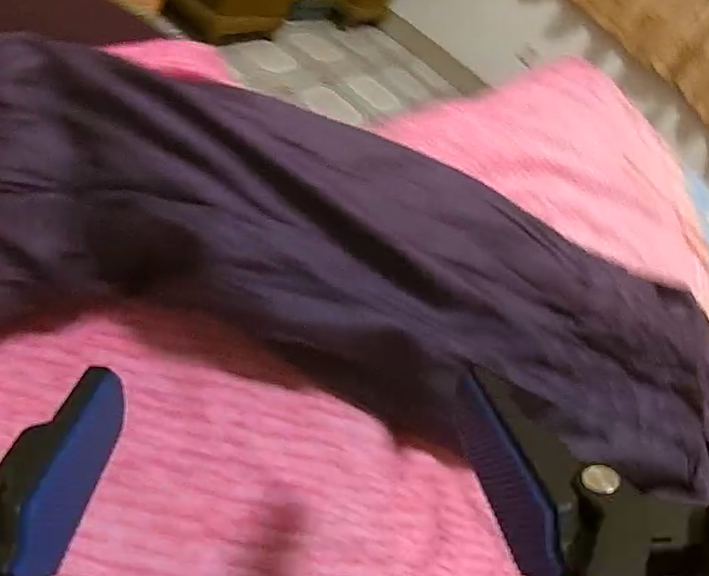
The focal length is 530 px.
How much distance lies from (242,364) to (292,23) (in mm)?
1811

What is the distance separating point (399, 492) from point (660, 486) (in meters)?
0.156

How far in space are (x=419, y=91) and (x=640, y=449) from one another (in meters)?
1.834

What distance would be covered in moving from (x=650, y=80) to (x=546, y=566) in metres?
2.165

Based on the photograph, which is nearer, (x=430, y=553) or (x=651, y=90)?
(x=430, y=553)

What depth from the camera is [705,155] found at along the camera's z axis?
5.655 ft

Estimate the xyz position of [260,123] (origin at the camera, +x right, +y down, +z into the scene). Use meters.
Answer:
(-0.031, -0.055, 0.166)

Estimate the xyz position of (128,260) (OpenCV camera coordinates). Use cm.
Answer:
(-6.4, -0.7, 14.0)

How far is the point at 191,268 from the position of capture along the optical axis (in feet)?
0.480

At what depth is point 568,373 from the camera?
206mm

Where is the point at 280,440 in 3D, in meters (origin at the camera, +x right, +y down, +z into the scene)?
(-0.021, 0.046, 0.153)

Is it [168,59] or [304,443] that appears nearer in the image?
[304,443]

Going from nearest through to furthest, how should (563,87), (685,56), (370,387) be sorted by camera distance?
(370,387) → (563,87) → (685,56)

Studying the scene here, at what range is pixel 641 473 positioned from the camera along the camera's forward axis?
0.212m

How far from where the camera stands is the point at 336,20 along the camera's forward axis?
1.848 metres

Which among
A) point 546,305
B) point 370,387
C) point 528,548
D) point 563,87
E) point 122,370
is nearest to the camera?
point 528,548

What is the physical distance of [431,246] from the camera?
18.6 centimetres

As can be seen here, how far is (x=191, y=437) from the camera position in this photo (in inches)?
5.51

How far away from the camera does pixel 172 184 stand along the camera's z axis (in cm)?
14.3

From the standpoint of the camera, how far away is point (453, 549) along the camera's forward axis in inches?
6.86

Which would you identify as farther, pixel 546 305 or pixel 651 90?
pixel 651 90

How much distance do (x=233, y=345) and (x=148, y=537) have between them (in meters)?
0.066

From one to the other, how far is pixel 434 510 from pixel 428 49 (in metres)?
2.180
